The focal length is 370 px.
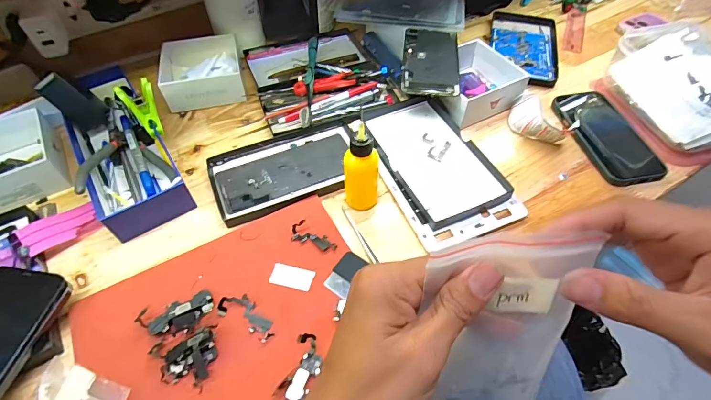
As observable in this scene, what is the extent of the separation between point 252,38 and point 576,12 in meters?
0.534

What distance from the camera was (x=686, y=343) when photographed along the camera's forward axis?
17.0cm

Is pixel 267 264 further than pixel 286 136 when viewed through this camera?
No

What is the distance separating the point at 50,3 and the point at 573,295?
1.962 ft

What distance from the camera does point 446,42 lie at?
0.510 meters

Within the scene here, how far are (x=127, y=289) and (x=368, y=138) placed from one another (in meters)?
0.260

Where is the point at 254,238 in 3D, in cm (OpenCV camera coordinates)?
(-10.2, 3.8, 37.6)

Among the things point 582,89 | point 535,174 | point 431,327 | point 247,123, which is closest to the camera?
point 431,327

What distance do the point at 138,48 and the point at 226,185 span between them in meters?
0.306

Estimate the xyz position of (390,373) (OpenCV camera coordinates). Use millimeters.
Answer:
(17, 83, 178)

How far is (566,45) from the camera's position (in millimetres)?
577

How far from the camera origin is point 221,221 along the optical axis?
39.1 centimetres

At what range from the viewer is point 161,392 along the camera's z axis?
0.949 ft

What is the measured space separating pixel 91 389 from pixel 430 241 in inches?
12.13

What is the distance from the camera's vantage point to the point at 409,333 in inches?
7.21

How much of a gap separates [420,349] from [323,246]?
0.199m

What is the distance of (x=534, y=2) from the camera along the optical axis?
65.2cm

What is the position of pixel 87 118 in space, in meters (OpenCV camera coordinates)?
(-0.329, -0.100, 0.455)

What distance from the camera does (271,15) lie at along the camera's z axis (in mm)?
566

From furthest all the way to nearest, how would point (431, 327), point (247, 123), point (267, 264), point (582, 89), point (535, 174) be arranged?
1. point (582, 89)
2. point (247, 123)
3. point (535, 174)
4. point (267, 264)
5. point (431, 327)

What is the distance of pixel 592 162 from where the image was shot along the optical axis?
0.439 meters

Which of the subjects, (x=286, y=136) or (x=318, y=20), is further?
(x=318, y=20)
